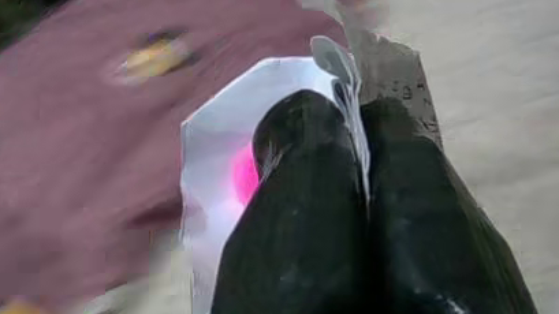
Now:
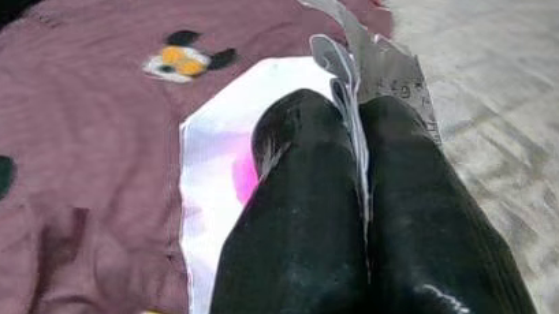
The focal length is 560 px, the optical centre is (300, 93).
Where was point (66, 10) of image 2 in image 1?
[84, 9]
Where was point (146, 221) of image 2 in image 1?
[45, 221]
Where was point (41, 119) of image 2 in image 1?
[20, 115]
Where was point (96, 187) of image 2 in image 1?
[26, 183]
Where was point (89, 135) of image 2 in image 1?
[46, 133]
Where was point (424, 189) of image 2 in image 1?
on the gripper
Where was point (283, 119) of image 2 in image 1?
on the gripper
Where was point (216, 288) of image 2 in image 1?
on the gripper
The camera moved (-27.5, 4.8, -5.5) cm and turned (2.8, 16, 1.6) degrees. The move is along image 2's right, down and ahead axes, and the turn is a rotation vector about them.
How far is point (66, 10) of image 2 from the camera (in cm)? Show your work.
Same point in image 1: (84, 9)
Lens distortion: small
Without the rotation = (84, 9) rotated by (-2.8, -16, -1.6) degrees = (-124, 35)
Disparity in x = -124 - 66 = -190 px
Pixels from centre = -124 - 300 = -424 px
Depth = (focal length · move right - pixels from centre · move ahead) / disparity = (560 · (-27.5) - (-424) · (-5.5)) / (-190) = (-15400 - 2332) / (-190) = -17732 / (-190) = 93.3 cm
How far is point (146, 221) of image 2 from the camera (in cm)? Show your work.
Same point in image 1: (45, 221)
Lens distortion: small
Without the rotation = (45, 221) rotated by (-2.8, -16, -1.6) degrees = (-179, 290)
Disparity in x = -179 - 146 = -325 px
Pixels from centre = -179 - 300 = -479 px
Depth = (focal length · move right - pixels from centre · move ahead) / disparity = (560 · (-27.5) - (-479) · (-5.5)) / (-325) = (-15400 - 2634.5) / (-325) = -18034.5 / (-325) = 55.5 cm
